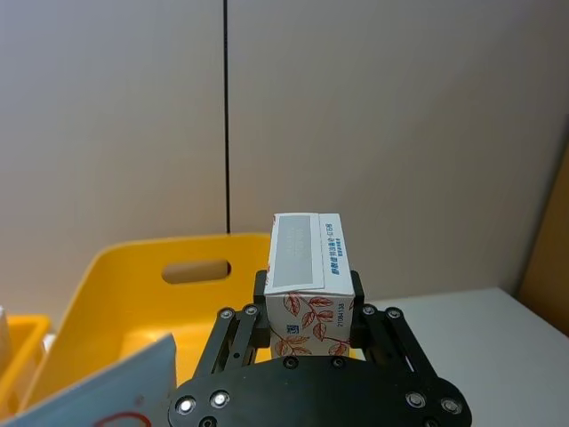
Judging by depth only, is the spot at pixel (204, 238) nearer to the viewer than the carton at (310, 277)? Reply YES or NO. NO.
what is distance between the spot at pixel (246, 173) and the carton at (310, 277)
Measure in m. Approx. 0.263 m.
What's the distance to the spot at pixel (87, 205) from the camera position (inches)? Approx. 14.5 in.
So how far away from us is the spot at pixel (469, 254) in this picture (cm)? Approx. 50.9 cm.
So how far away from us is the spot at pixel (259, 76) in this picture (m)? Approx. 0.358 m.
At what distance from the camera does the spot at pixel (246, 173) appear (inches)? Approx. 15.5 in.
